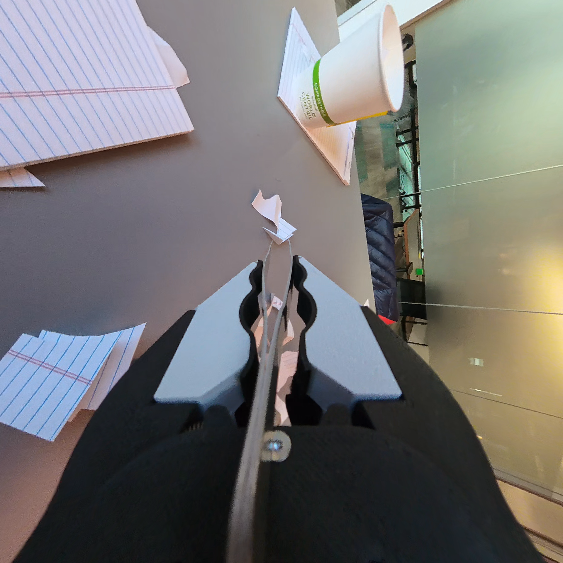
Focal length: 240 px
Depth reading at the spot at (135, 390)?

6.5cm

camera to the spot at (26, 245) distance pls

12.2cm

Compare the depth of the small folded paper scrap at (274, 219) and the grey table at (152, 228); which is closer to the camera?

the grey table

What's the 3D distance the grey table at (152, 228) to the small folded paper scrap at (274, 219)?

13.4cm

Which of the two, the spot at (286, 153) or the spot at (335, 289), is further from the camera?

the spot at (286, 153)

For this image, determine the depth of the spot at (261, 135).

25.6cm

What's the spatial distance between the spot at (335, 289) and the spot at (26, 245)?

15.8cm

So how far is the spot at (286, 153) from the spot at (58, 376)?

29.3cm

